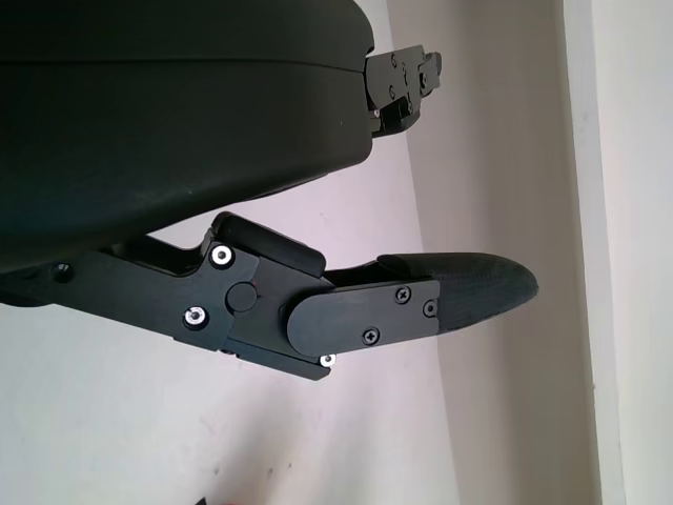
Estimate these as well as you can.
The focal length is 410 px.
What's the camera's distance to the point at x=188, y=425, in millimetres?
Approx. 214 millimetres.
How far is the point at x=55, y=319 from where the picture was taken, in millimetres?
Approx. 159 millimetres.
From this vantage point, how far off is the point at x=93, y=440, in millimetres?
Approx. 169 millimetres.
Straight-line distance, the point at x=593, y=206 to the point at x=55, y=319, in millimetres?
Approx. 506 millimetres.
